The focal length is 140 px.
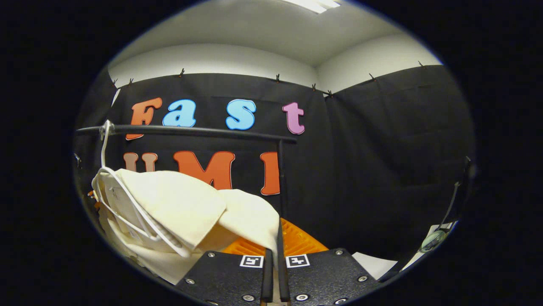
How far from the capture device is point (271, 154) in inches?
35.86

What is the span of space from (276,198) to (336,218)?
0.672m

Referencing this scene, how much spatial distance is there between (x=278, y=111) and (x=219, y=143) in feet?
1.700

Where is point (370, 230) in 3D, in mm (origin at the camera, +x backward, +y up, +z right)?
(-754, -713, 832)

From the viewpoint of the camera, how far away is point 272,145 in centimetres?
94.0

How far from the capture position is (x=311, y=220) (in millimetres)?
965

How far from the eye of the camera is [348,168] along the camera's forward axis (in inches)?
41.77

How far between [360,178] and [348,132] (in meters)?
0.489

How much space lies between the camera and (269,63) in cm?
168.2

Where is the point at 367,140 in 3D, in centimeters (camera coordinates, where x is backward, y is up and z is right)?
(-95.5, 15.8, 81.7)

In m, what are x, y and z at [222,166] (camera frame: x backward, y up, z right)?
(-0.801, -0.075, -0.311)

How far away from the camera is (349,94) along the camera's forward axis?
3.613 feet

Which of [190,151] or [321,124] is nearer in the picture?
[190,151]

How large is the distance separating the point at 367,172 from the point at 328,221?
0.600 m

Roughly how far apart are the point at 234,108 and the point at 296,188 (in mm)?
773

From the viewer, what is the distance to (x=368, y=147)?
3.100 feet

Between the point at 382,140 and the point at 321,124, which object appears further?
the point at 321,124

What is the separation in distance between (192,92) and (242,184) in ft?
2.680

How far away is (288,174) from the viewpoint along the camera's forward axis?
3.057 ft

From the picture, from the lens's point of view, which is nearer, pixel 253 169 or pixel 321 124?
pixel 253 169

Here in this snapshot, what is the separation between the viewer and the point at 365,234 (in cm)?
77.2
